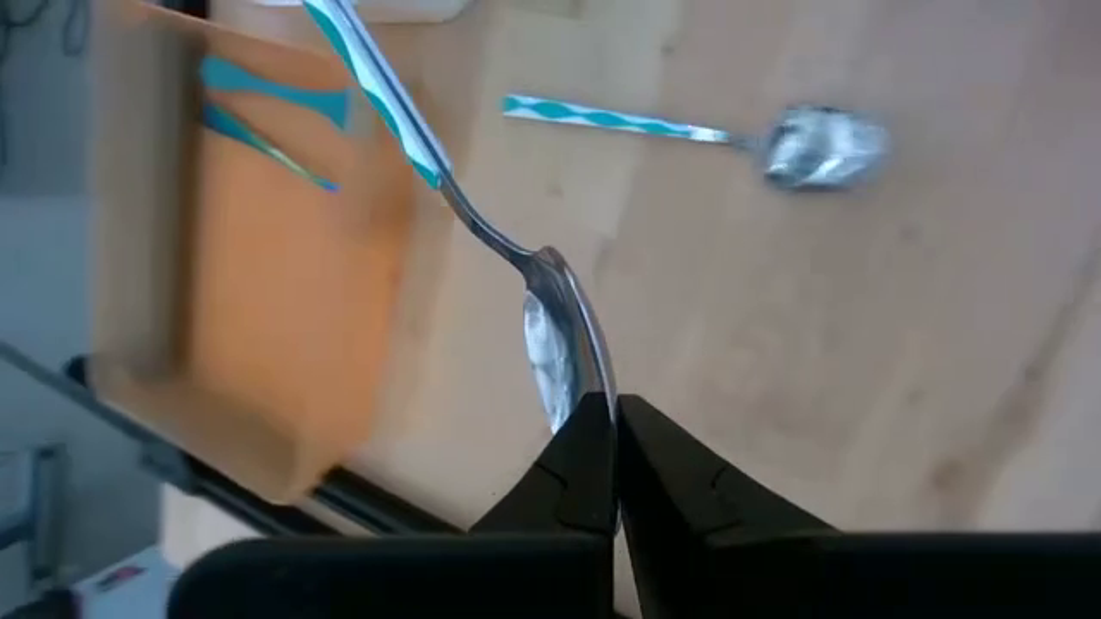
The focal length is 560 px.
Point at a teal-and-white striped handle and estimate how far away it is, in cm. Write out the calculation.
Location: (522, 105)
Edge pixels: (502, 103), (732, 136)
Size in pixels = √((732 - 502)² + (136 - 103)²) = 232 px
True size ≈ 11.8 cm
Depth = focal length · true size / size in pixels = 560 · 11.8 / 232 = 28.5 cm
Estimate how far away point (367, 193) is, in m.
0.288
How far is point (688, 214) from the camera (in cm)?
26.9
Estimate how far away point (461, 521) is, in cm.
37.2
